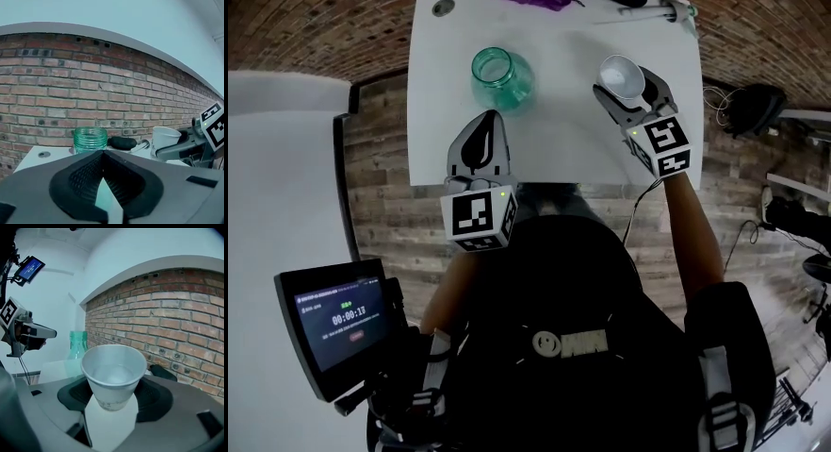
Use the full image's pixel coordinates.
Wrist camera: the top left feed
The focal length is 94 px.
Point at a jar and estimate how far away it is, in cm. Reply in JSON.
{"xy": [89, 139], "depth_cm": 14.9}
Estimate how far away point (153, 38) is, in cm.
50.8
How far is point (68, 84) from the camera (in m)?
0.518
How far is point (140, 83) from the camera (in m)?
0.656
